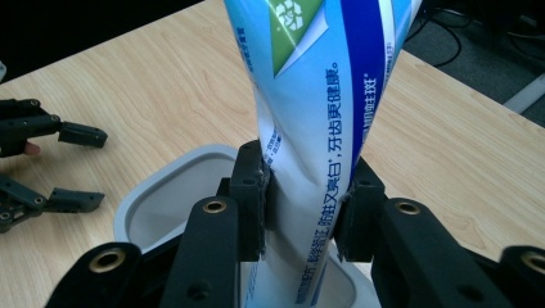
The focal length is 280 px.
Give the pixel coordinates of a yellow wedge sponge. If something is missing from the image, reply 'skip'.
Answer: skip
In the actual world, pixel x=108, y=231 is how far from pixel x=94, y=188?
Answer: ~53 millimeters.
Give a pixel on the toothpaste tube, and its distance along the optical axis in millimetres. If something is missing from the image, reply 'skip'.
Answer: x=320, y=135, 70 millimeters
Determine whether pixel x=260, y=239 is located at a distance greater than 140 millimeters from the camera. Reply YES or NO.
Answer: NO.
